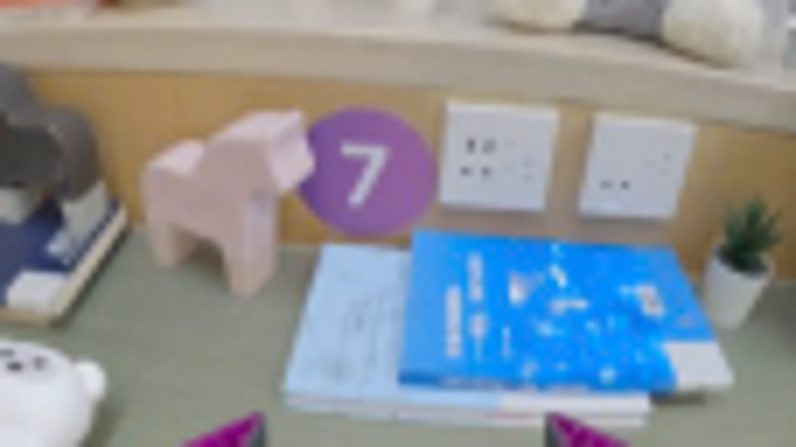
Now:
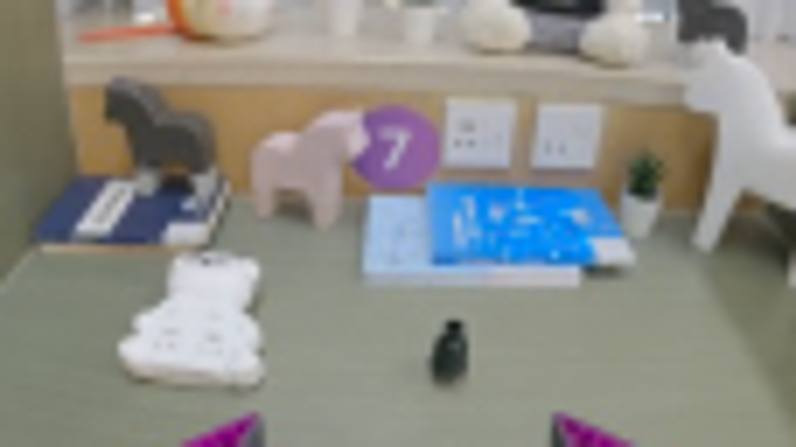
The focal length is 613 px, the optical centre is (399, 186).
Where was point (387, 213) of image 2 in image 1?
[344, 278]
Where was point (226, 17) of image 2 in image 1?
out of view
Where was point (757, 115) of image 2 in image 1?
out of view
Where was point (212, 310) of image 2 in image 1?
out of view
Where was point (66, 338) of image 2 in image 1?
out of view
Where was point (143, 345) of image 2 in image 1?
out of view
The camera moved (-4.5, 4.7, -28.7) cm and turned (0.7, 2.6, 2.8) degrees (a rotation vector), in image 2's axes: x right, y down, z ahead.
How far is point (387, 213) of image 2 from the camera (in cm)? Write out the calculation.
Same point in image 1: (344, 278)
Lens distortion: small
Without the rotation = (344, 278) rotated by (-0.7, -2.6, -2.8) degrees = (320, 289)
Parallax in y = 289 − 213 = 76 px
Pixels from centre = 289 − 186 = 103 px
Depth = (focal length × move down − pixels from centre × move ahead) ÷ parallax = (613 × 4.7 − 103 × (-28.7)) ÷ 76 = (2881.1 − (-2956.1)) ÷ 76 = 5837.2 ÷ 76 = 76.8 cm
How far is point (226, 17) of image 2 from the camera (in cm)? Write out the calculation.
Same point in image 1: out of view, so can't triangulate
Depth by eye ≈ 76.4 cm
